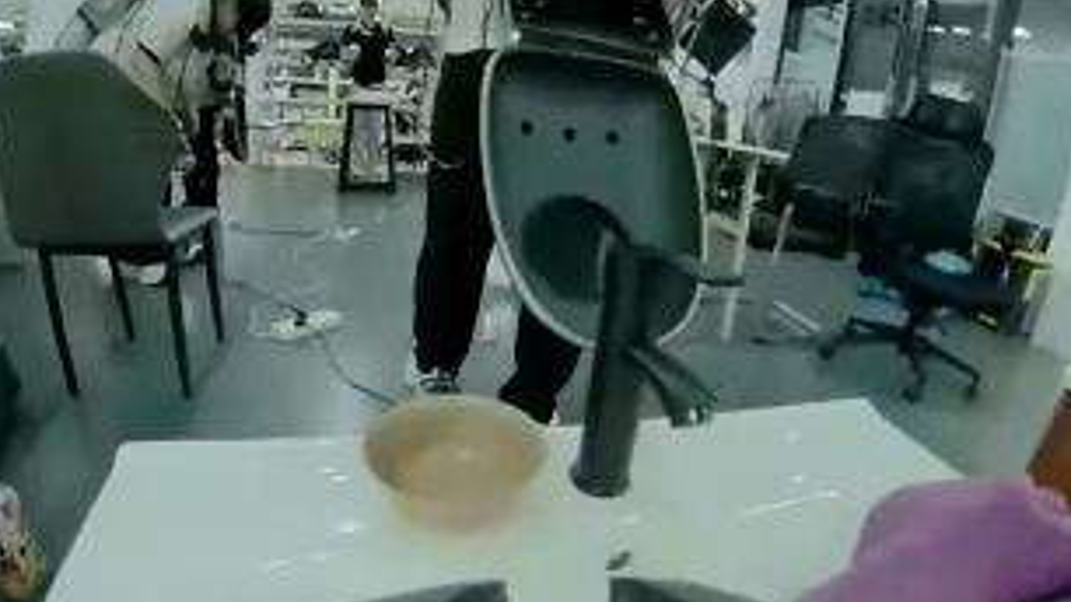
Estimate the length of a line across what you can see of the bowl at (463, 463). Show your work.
Real span: about 10.3 cm
Edges: (386, 416), (523, 501)
Span in the image = sqrt((523 - 386)^2 + (501 - 416)^2) = 161 px
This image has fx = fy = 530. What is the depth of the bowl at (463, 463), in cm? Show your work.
Depth = focal length * real span / span in the image = 530 * 10.3 / 161 = 33.9 cm
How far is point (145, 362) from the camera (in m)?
1.19
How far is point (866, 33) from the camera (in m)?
3.90
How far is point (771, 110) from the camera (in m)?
4.86
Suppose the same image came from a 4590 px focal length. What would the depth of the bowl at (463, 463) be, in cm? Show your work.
Depth = focal length * real span / span in the image = 4590 * 10.3 / 161 = 293.6 cm
